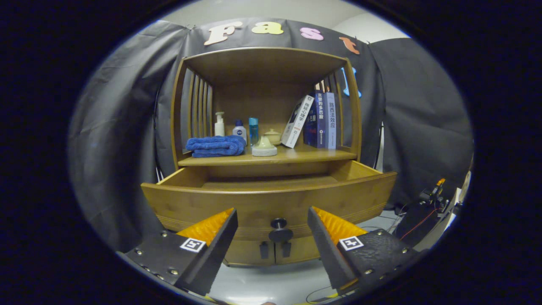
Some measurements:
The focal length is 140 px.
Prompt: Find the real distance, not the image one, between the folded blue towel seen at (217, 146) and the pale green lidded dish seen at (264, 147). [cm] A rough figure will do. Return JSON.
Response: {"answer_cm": 14}

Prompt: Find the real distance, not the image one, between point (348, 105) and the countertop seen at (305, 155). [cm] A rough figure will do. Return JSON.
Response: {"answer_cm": 65}

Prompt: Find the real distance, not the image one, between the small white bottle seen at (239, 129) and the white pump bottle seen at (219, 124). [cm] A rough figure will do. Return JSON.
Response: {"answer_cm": 10}

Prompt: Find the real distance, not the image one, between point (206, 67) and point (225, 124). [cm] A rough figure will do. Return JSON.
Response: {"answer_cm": 35}

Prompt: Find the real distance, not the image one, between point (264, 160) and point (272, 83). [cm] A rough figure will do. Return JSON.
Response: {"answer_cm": 53}

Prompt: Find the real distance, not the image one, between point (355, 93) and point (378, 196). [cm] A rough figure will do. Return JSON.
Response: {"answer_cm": 35}

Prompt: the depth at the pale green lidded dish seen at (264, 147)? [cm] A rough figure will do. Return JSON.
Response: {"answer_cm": 39}

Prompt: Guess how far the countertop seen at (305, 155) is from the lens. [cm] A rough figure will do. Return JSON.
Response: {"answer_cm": 39}

